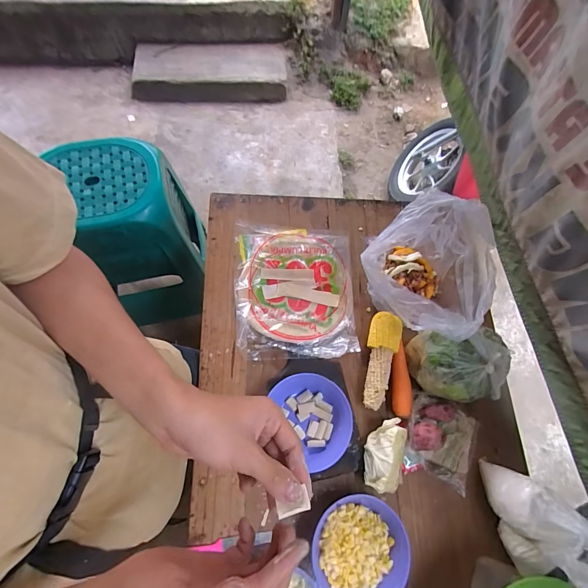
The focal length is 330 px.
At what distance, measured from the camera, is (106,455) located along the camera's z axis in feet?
1.133

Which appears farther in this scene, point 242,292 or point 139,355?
point 242,292

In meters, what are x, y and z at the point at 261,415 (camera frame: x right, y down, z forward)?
(-0.027, 0.103, 0.281)

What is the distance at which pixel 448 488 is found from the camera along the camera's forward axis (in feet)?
1.979

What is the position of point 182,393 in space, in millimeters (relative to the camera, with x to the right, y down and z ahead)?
(-87, 78, 261)

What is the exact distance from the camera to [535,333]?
3.242ft

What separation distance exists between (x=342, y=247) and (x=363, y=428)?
1.185 feet

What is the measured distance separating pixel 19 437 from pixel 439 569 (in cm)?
66.2

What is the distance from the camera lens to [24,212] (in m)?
0.272

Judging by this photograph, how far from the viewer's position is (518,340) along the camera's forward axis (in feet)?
6.006

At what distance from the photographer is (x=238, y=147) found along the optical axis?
1.917m

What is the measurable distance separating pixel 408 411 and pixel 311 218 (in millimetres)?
445

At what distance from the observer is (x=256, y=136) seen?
192.3 cm

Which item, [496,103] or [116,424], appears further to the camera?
[496,103]

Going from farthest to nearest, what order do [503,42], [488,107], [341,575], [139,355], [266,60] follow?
1. [266,60]
2. [488,107]
3. [503,42]
4. [341,575]
5. [139,355]

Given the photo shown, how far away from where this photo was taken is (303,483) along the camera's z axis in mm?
271

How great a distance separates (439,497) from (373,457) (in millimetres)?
166

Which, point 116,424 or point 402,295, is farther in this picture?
point 402,295

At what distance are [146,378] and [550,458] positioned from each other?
6.921 feet

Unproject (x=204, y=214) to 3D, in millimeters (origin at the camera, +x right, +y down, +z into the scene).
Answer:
(-458, -406, 1702)

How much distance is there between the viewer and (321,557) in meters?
0.514

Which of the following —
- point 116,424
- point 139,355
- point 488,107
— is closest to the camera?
point 139,355

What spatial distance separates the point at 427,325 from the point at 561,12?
828 mm
